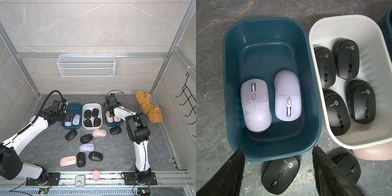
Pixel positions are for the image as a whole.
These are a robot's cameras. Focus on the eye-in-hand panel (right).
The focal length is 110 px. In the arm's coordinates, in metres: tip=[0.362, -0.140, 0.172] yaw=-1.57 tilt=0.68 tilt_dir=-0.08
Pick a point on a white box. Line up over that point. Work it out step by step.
White box: at (368, 33)
Going straight down, the gripper lands at: (274, 132)
Offset right in the image ≈ 0.214 m
Offset up in the image ≈ 0.207 m
Image right, in the arm's axes = (cos(yaw), sin(yaw)) = (cos(-1.57), sin(-1.57)) = (0.001, -1.000)
Image up, in the arm's axes = (-sin(yaw), cos(yaw)) = (1.000, 0.001)
Move = offset right × image right + offset up × image up = 0.214 × (0.001, -1.000) + 0.207 × (1.000, 0.001) = (0.207, -0.214) m
New position = tip + move = (0.362, -0.140) + (0.207, -0.214) = (0.569, -0.354) m
Length of the move = √(0.207² + (-0.214)²) = 0.298 m
Lined up before the move (within 0.02 m)? 0.298 ≥ 0.02, so no
